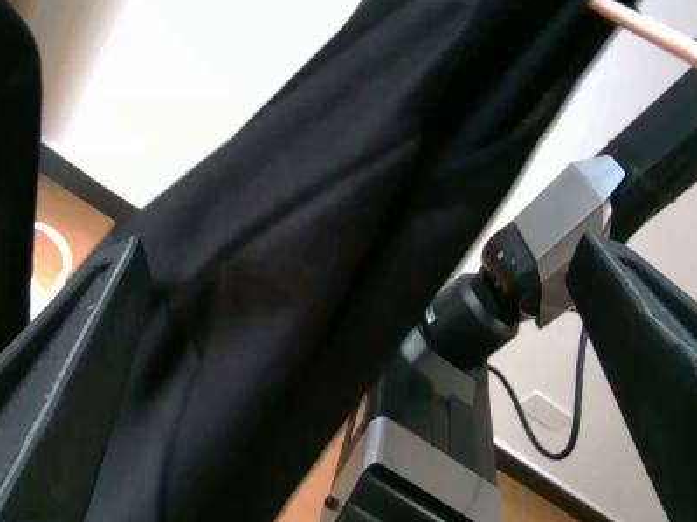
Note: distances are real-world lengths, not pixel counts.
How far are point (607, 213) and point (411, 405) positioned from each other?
0.237 m

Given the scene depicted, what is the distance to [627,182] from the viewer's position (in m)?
0.470

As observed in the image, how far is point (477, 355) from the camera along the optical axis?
1.923 feet

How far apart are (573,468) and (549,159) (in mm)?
1063

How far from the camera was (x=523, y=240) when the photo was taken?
0.530 meters

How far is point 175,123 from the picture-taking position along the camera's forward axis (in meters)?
1.717

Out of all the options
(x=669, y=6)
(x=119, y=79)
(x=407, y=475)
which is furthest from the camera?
(x=119, y=79)

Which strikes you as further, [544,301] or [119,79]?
[119,79]

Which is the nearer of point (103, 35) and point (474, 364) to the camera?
point (474, 364)

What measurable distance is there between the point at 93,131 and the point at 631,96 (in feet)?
5.080

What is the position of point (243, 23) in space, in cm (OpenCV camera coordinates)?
(-28.8, -64.8, 154.2)

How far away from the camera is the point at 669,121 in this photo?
46.2 centimetres

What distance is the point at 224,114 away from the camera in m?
1.671

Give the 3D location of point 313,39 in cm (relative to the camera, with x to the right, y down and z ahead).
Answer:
(-9.6, -59.2, 151.8)

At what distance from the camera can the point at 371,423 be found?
48.6 cm

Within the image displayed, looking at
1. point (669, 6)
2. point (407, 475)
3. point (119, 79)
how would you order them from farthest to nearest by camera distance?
point (119, 79), point (669, 6), point (407, 475)

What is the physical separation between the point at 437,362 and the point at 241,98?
126.8 centimetres

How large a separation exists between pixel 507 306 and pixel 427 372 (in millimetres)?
102

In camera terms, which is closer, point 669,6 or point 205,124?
point 669,6

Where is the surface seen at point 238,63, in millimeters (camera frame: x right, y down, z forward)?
(-313, -557, 1594)

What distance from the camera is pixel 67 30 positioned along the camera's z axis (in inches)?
63.54

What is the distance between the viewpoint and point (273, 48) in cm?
155.9

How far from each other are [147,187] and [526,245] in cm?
157.2
